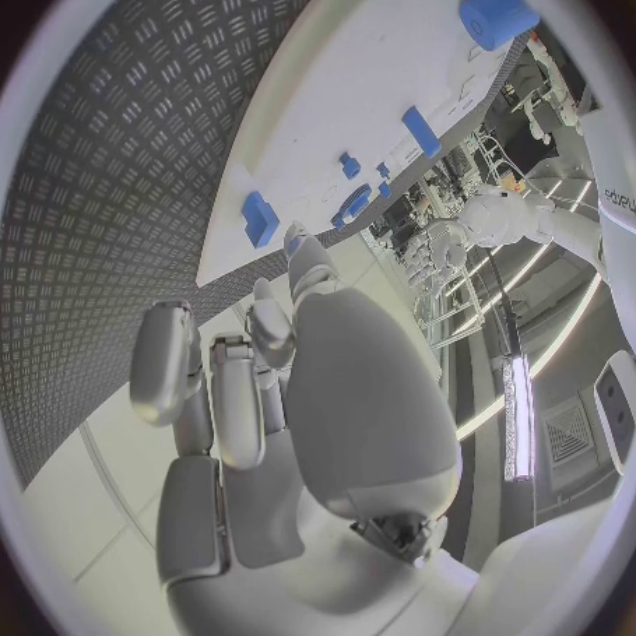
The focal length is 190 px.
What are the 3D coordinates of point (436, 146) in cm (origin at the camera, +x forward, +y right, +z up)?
(11.5, 10.1, 11.6)

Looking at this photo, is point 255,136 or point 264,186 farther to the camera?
point 264,186

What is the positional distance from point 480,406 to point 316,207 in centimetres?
297.1

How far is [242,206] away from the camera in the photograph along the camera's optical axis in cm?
12.1

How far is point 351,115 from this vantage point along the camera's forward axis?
89mm

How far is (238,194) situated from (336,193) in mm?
151

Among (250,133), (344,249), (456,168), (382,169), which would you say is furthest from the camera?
(344,249)

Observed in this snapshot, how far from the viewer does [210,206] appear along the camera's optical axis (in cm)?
10.5

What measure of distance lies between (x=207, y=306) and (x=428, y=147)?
288 millimetres

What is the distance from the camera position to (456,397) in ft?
7.570

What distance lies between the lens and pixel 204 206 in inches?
3.96

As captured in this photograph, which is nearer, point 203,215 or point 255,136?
point 255,136

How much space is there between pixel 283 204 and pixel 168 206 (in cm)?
10.1

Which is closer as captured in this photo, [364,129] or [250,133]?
[250,133]

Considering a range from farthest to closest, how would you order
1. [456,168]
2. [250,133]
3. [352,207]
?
[456,168]
[352,207]
[250,133]

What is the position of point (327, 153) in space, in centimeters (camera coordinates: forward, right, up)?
(11.8, 0.7, 9.7)

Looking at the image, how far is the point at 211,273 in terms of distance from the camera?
0.539 feet

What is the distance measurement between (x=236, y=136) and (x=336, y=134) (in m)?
0.063

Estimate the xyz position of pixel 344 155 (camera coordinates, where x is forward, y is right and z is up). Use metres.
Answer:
(0.127, 0.021, 0.103)

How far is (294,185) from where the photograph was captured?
142 mm

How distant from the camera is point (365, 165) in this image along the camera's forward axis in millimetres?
203

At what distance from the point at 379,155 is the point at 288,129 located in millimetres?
178

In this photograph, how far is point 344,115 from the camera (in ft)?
0.284
